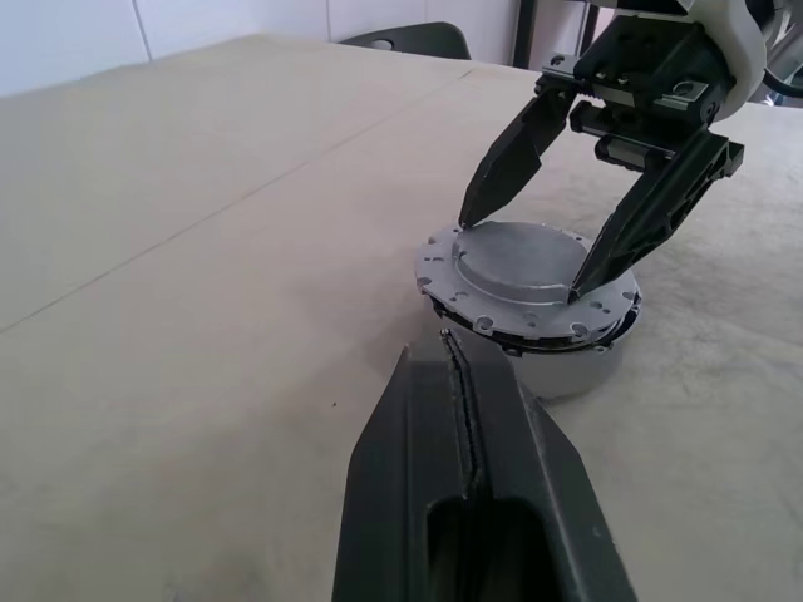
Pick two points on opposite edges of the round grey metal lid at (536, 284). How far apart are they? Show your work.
Physical size ≈ 9.0 cm
Edge pixels: (417, 261), (633, 304)
Size in the image = √((633 − 417)² + (304 − 261)²) = 220 px
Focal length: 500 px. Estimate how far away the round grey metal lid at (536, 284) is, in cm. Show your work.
Distance from the camera = focal length × physical size ÷ size in the image = 500 × 9.0 ÷ 220 = 20.5 cm
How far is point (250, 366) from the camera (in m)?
0.207
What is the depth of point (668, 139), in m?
0.183
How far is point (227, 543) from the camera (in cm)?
15.0
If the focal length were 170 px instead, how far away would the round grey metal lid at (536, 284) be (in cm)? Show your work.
Distance from the camera = focal length × physical size ÷ size in the image = 170 × 9.0 ÷ 220 = 7.0 cm
